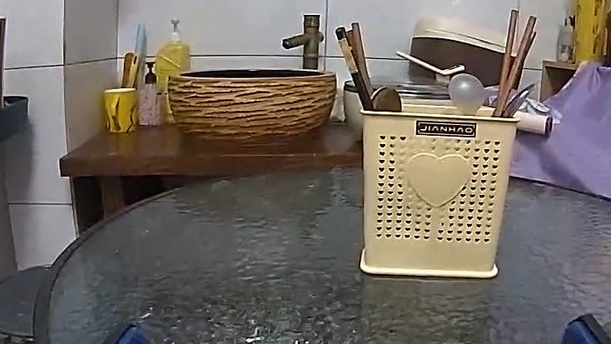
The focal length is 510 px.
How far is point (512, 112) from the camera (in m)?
0.480
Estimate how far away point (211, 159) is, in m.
0.966
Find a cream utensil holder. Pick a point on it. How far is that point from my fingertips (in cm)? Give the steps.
Where the fingertips would meet: pixel (356, 309), depth: about 13.1 cm
Cream utensil holder: pixel (430, 189), depth: about 46.3 cm
Forward = object depth - fingertip depth = 46.3 - 13.1 = 33.2 cm
Right of the fingertips: about 6.7 cm
Down from the fingertips: about -2.3 cm
Total distance = sqrt(forward^2 + right^2 + down^2) = sqrt(33.2^2 + 6.7^2 + (-2.3)^2) = 33.9 cm
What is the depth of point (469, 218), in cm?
47.2
